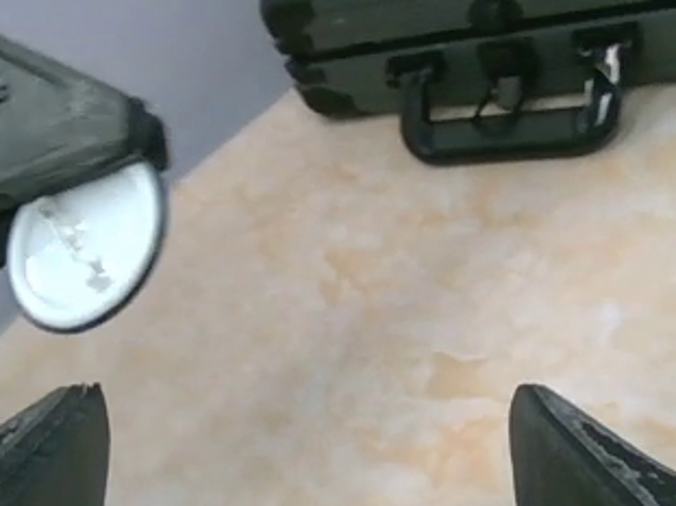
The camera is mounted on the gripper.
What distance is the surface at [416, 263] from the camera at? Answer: 53 cm or so.
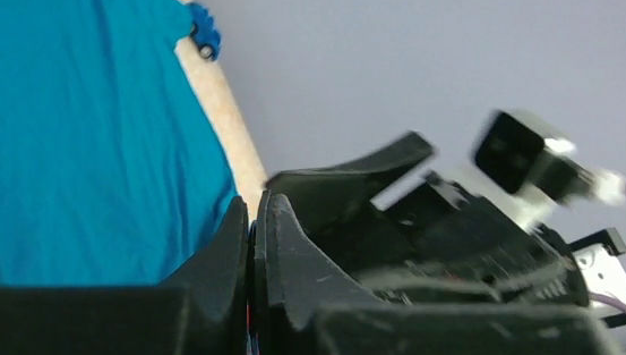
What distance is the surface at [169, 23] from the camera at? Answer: 70 cm or so.
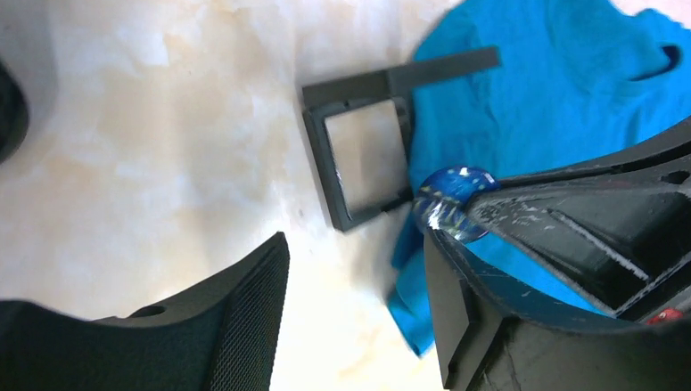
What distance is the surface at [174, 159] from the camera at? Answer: 17 cm or so.
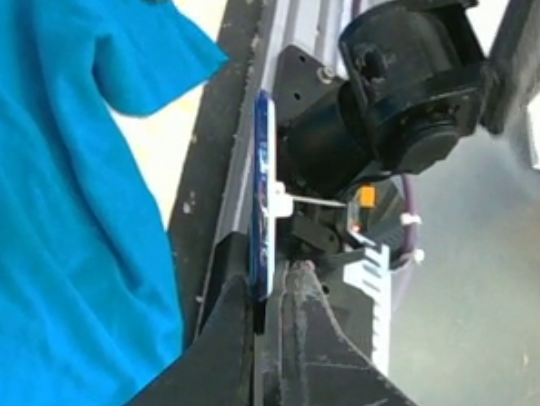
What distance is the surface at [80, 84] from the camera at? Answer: 40 cm or so.
